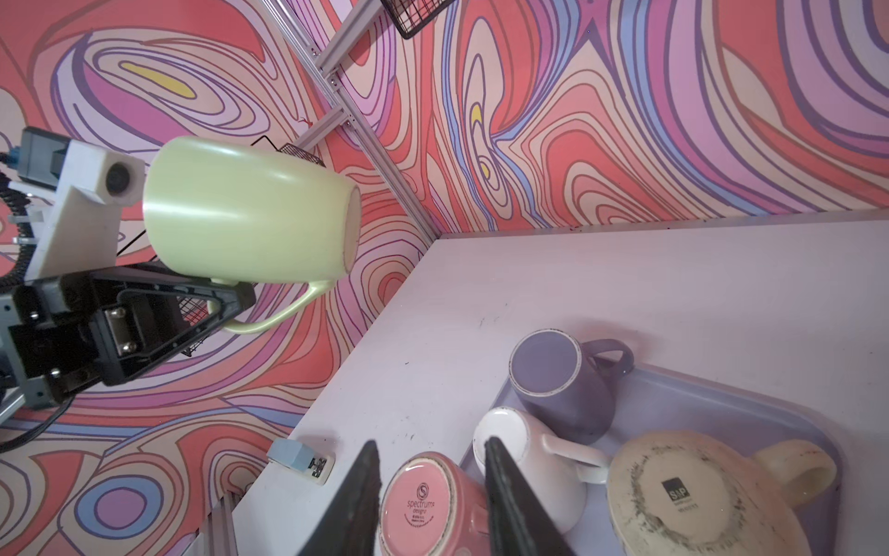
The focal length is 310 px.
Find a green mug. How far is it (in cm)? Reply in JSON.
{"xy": [251, 215], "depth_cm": 16.9}
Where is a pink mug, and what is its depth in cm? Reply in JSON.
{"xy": [433, 520], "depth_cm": 24.3}
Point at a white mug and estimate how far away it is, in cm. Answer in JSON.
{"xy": [547, 456], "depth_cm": 25.6}
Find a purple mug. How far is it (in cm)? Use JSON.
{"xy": [557, 379], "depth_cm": 29.0}
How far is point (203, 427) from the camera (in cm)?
61.2
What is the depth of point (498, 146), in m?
0.575
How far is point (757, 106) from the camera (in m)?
0.334
